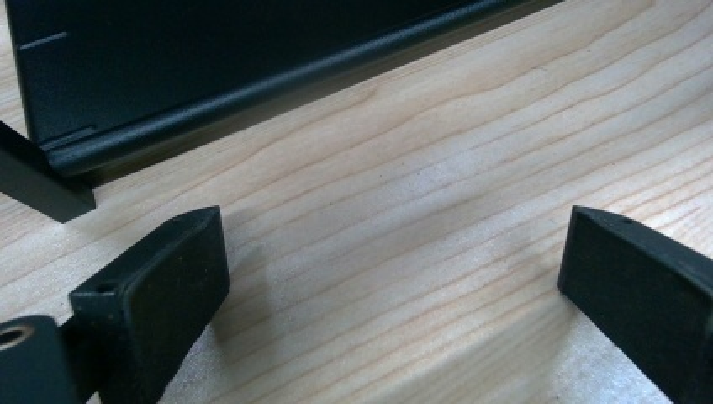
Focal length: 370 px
**Question:** Is the separation between the point at column 681, row 169 and the camera under 17 cm? Yes or no?
**Answer:** yes

**Question:** At what distance from the camera does the point at column 560, row 330 appear? Tell me briefly.
**Answer:** Roughly 9.1 cm.

**Question:** Kindly provide the distance between the point at column 681, row 169 and the point at column 115, row 255. Tell me briefly.
**Answer:** Looks like 16.6 cm.

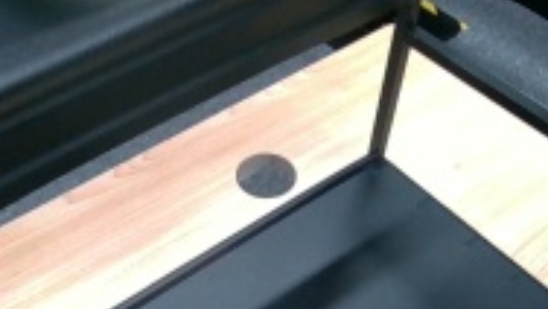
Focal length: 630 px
**Question:** Is the separation between the point at column 415, row 56 and the camera under 90 cm? Yes or no?
**Answer:** yes

**Question:** At what distance from the camera does the point at column 456, row 190 appear? Tell me briefly.
**Answer:** Roughly 49.2 cm.

**Question:** Kindly provide the distance between the point at column 333, row 10 and the point at column 263, row 287. Tell me briefly.
**Answer:** Looks like 18.5 cm.

